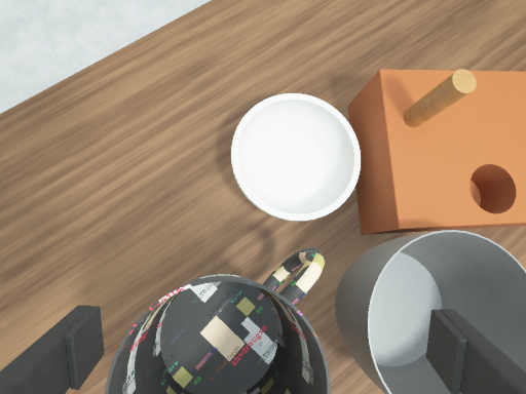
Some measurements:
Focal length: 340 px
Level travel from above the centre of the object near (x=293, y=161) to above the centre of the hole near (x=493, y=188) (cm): 13 centimetres
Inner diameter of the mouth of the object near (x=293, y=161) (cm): 9 centimetres
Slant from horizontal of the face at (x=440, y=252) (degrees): 81°
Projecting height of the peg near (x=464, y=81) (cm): 5 centimetres
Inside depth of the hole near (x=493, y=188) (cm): 3 centimetres
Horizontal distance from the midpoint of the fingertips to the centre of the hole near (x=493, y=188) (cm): 18 centimetres
